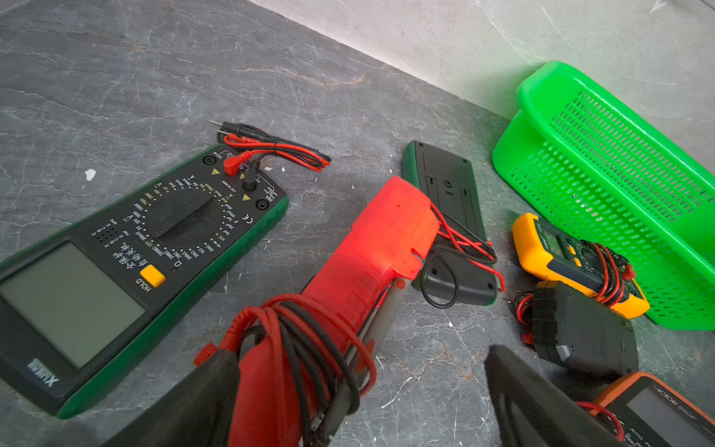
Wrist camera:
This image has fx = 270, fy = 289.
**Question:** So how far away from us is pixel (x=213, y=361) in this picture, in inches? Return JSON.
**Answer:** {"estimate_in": 3.3}

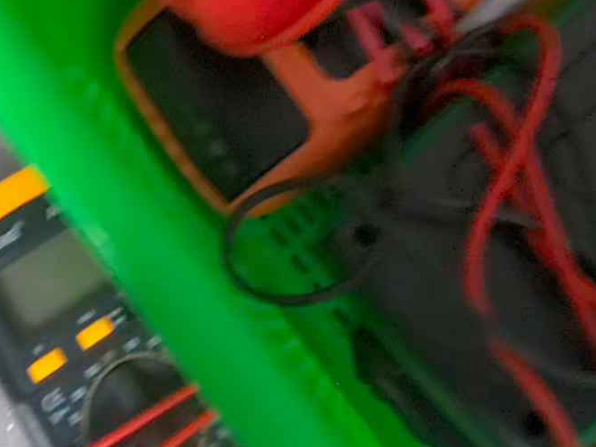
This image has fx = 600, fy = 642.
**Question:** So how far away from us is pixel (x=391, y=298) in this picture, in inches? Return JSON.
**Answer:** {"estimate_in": 6.6}

